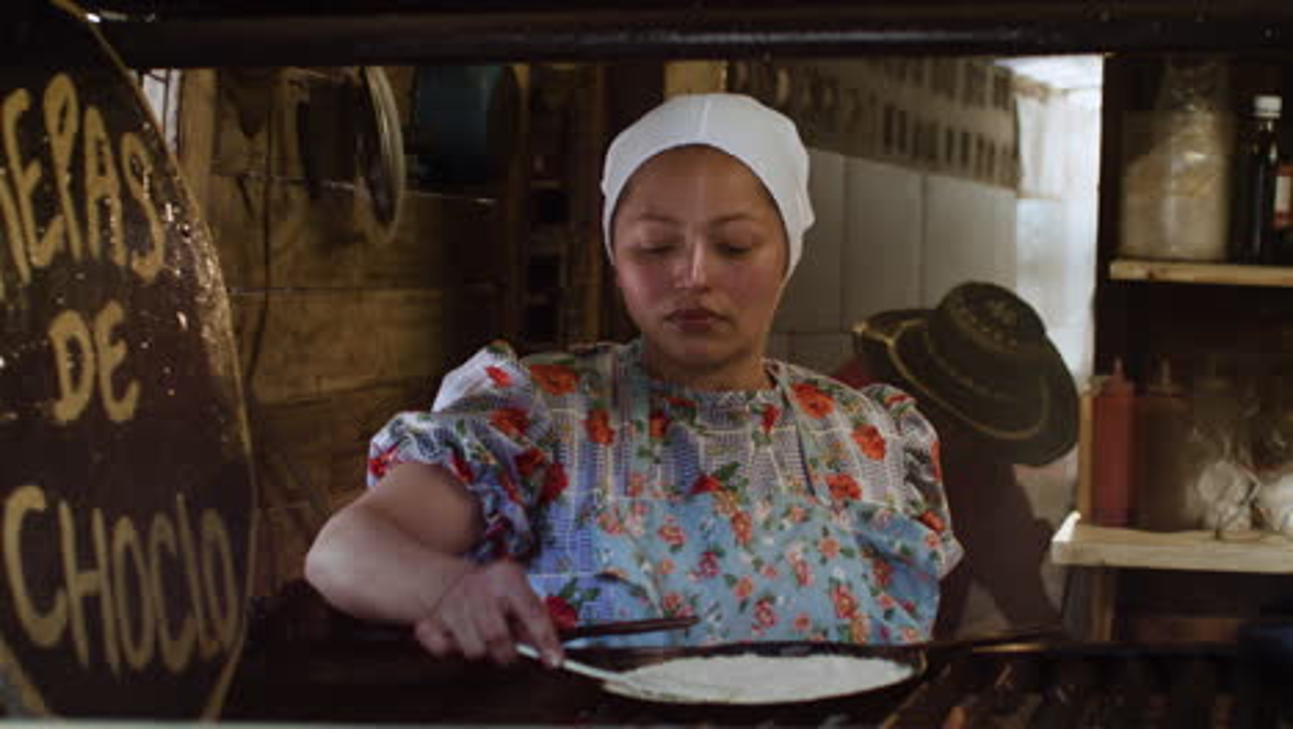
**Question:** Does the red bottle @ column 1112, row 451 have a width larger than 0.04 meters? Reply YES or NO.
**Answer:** YES

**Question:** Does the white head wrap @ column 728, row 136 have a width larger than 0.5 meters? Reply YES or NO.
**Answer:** NO

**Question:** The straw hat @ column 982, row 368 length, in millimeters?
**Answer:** Looks like 355 millimeters.

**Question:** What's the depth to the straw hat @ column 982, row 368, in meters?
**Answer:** It's 3.437 meters away.

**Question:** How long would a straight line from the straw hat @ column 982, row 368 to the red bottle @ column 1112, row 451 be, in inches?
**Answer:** 18.6 inches

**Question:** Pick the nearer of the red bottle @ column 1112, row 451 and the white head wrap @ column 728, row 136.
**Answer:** The white head wrap.

